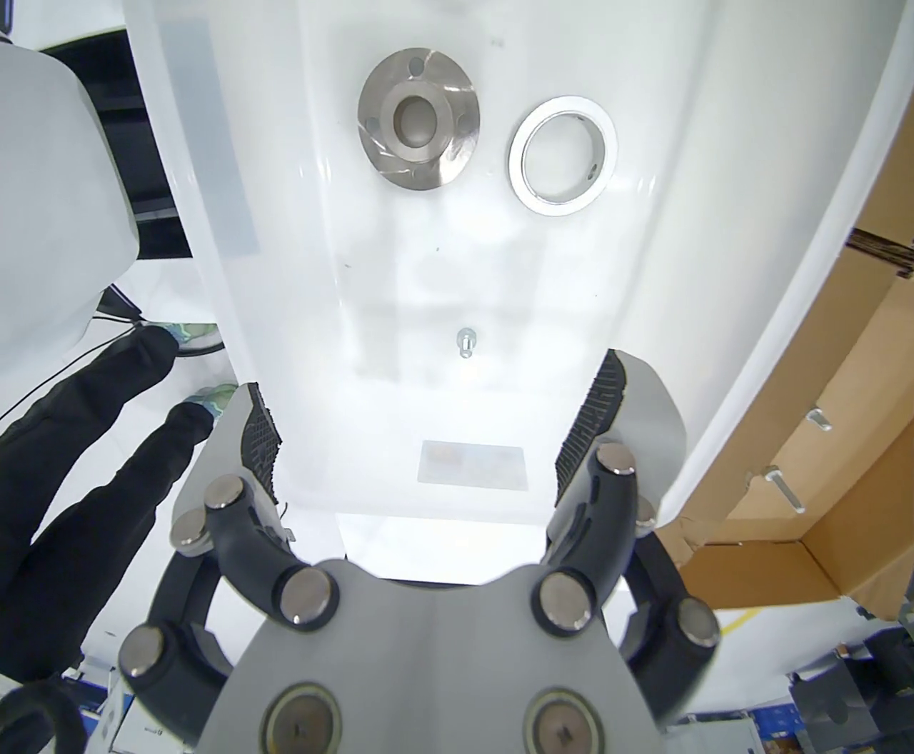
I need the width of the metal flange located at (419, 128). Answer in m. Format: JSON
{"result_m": 0.054}
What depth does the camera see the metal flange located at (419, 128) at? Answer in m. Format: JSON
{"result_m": 0.144}
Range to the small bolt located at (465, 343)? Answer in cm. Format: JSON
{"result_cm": 21.4}
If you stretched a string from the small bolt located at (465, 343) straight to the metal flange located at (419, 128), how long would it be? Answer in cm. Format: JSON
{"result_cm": 11.5}
